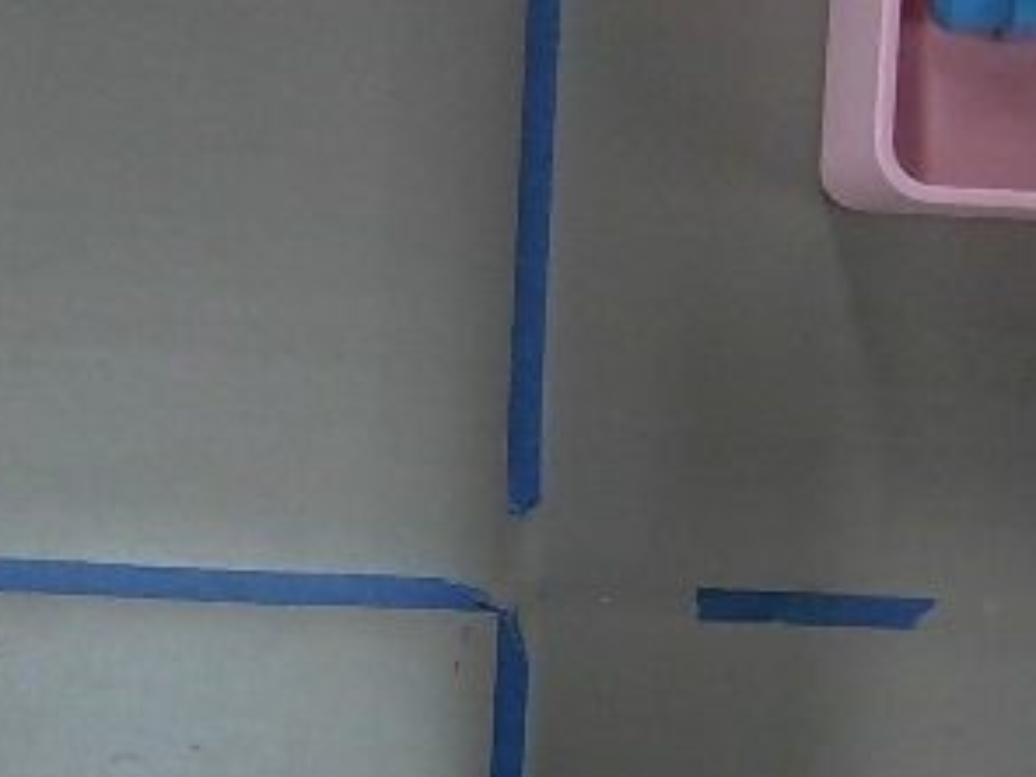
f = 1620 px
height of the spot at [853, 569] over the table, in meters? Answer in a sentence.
Measured up from the table, the spot at [853, 569] is at 0.000 meters.
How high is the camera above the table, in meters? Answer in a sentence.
The lens's height over the table is 0.496 meters.
